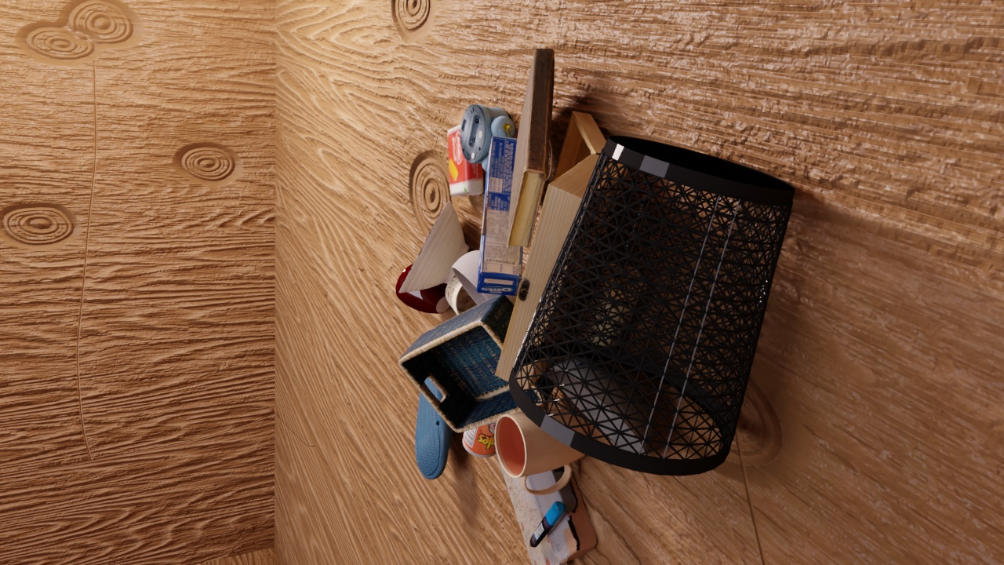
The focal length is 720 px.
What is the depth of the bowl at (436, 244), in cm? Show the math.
Edge pixels: (450, 201), (402, 292)
Real size ~ 17.4 cm
Size in the image = sqrt((450 - 402)**2 + (292 - 201)**2) = 103 px
Depth = focal length * real size / size in the image = 720 * 17.4 / 103 = 121.6 cm
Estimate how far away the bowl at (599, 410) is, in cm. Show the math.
Edge pixels: (556, 363), (645, 453)
Real size ~ 14.4 cm
Size in the image = sqrt((645 - 556)**2 + (453 - 363)**2) = 127 px
Depth = focal length * real size / size in the image = 720 * 14.4 / 127 = 81.6 cm
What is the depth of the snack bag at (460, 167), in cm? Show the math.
Edge pixels: (458, 126), (461, 196)
Real size ~ 11.6 cm
Size in the image = sqrt((461 - 458)**2 + (196 - 126)**2) = 70 px
Depth = focal length * real size / size in the image = 720 * 11.6 / 70 = 119.3 cm
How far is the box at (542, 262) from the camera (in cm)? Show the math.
Edge pixels: (592, 117), (503, 378)
Real size ~ 32.6 cm
Size in the image = sqrt((592 - 503)**2 + (378 - 117)**2) = 276 px
Depth = focal length * real size / size in the image = 720 * 32.6 / 276 = 85.0 cm
